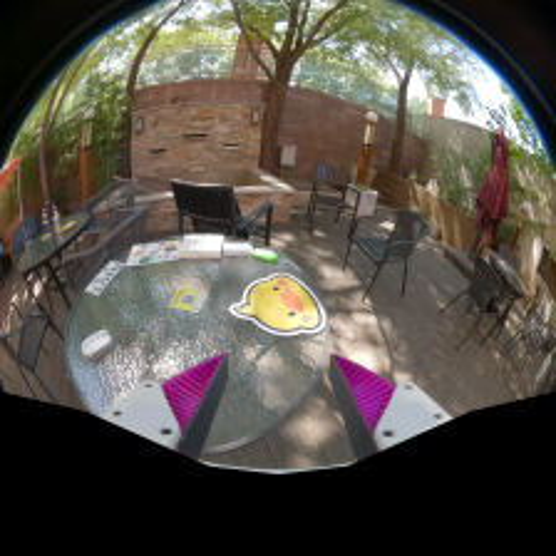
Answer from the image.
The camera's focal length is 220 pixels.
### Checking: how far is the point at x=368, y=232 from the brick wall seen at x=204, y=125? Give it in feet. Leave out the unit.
11.4

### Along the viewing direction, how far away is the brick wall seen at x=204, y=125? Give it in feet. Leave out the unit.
10.3

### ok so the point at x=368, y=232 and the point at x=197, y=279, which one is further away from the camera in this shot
point at x=368, y=232

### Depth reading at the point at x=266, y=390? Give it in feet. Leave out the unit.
1.2

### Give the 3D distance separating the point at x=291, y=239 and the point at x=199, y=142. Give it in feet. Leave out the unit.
9.1

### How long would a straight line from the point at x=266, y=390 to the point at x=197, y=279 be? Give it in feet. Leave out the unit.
1.3

